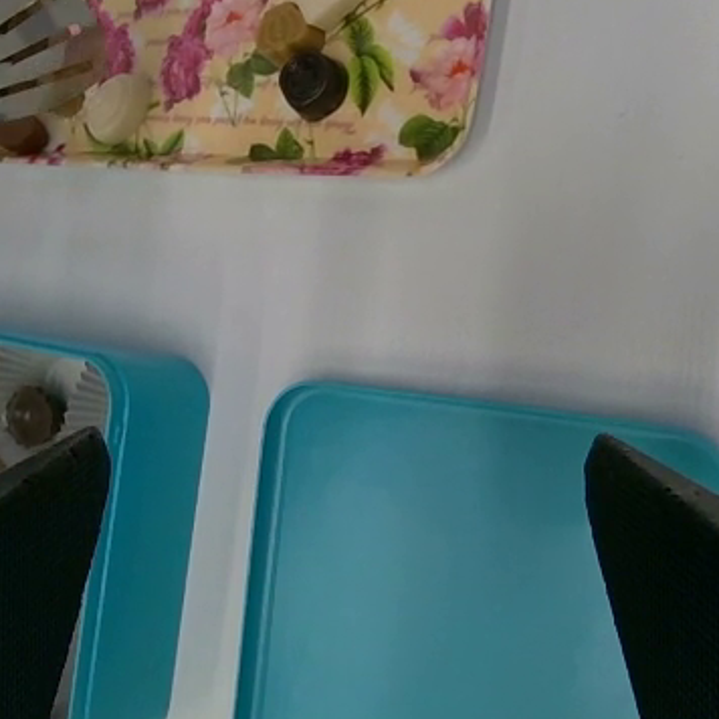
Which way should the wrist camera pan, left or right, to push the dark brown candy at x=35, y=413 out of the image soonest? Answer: Right.
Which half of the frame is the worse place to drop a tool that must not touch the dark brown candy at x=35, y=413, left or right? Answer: Left.
